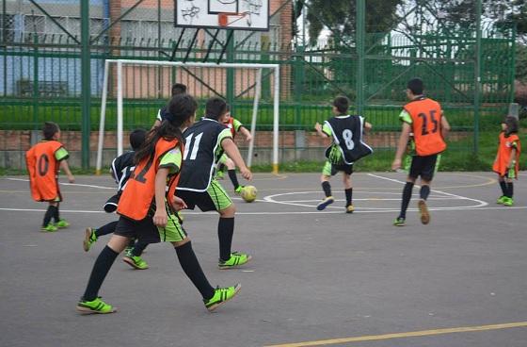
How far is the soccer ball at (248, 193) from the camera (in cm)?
1454.7
